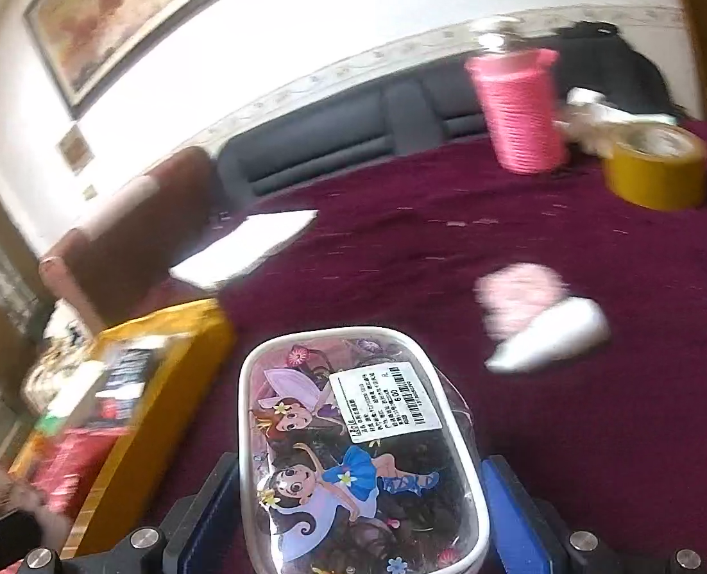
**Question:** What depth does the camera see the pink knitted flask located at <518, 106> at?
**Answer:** about 0.367 metres

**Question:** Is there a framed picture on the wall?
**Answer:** Yes, at the upper left.

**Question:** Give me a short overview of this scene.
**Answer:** The gripper is at a table covered with a dark maroon cloth, with a clear, white-rimmed container decorated with cartoon fairies between its jaws. A yellow box of assorted items is on the left, and a white tube-like object, a fluffy pink item, a pink ribbed bottle-like object and a roll of tape are further right. Behind the table are dark padded seating and a pale wall.

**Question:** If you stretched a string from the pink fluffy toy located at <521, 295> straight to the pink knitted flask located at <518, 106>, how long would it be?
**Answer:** about 0.260 metres

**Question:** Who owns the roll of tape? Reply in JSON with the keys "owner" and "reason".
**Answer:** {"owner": null, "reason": "The photo doesn't show who the tape belongs to."}

